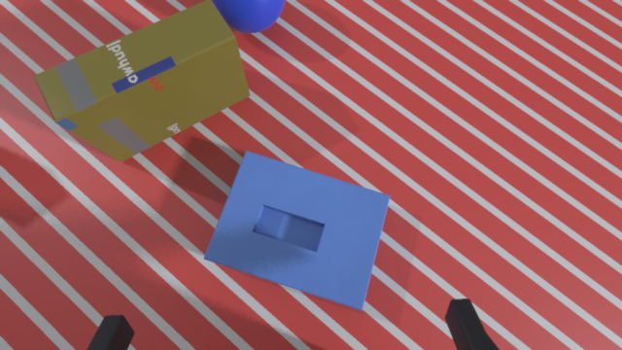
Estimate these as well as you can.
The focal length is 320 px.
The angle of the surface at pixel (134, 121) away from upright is 0°.
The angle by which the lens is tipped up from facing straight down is 16°.
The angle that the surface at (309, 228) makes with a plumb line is 89°.
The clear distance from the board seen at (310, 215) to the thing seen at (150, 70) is 3 cm.
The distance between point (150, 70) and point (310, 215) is 9 cm.
